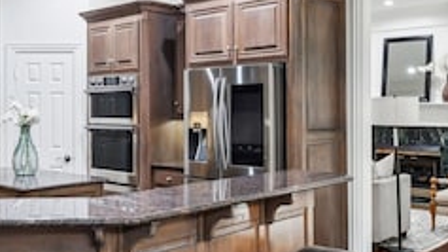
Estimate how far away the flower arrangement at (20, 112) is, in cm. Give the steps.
Endpoints: (3, 112), (40, 120)
Physical size ≈ 27.4 cm
Size in the image = √((40 − 3)² + (120 − 112)²) = 38 px
Focal length ≈ 570 px
Depth = focal length × physical size / size in the image = 570 × 27.4 / 38 = 411.0 cm
